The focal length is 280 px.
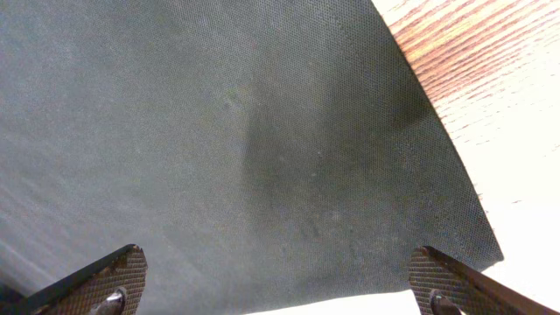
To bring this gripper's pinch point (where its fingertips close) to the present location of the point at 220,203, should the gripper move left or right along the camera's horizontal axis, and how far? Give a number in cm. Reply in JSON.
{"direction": "left", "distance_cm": 3.7}

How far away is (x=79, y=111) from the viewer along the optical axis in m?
0.182

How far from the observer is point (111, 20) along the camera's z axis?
0.483 ft

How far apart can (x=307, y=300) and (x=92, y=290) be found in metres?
0.165

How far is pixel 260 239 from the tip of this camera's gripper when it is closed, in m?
0.095

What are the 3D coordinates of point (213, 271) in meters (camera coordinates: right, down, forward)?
(-0.049, 0.088, 0.216)

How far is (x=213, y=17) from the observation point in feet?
0.434

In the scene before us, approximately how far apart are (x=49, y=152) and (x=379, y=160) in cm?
23.0

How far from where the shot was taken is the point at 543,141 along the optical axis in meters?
0.118

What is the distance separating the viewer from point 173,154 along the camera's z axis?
6.93 inches

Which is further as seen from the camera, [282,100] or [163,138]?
[163,138]

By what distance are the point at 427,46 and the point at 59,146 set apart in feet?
0.778

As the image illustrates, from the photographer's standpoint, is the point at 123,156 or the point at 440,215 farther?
the point at 123,156

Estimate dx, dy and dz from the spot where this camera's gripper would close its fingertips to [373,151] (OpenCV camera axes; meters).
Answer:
(0.047, -0.037, 0.045)

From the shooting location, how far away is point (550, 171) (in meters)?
0.122

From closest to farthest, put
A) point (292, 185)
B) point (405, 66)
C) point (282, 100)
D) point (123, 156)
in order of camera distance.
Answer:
1. point (405, 66)
2. point (282, 100)
3. point (292, 185)
4. point (123, 156)

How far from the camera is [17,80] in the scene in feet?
0.605

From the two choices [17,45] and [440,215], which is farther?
[17,45]

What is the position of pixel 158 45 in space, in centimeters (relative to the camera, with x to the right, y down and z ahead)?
(-6.2, -5.7, 14.6)

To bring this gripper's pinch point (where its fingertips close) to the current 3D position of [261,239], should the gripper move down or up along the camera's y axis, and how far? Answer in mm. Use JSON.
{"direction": "down", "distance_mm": 20}

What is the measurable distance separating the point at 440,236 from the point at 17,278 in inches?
16.94

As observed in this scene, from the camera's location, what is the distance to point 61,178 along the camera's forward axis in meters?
0.218

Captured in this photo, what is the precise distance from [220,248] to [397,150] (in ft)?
0.450

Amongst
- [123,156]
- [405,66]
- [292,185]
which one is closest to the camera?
[405,66]

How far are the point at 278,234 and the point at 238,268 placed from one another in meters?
0.050

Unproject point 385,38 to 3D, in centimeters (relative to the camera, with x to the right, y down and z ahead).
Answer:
(4.5, -4.9, 11.7)

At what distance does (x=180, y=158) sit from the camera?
0.176m
